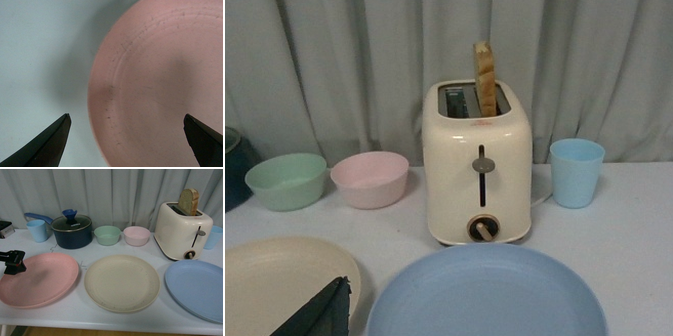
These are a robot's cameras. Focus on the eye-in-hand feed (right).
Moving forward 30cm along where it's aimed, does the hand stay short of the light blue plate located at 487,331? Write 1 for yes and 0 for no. 0
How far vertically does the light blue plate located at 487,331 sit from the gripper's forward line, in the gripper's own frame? Down: 25.0cm.
